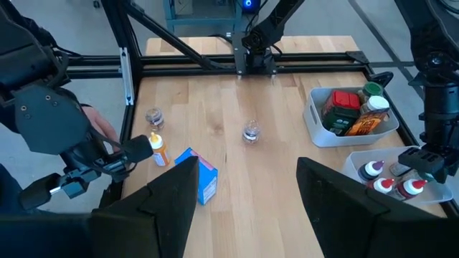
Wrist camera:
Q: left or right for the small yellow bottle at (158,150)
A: left
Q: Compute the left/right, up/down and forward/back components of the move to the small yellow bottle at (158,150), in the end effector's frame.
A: 6.2 inches to the left, 6.3 inches down, 13.6 inches forward
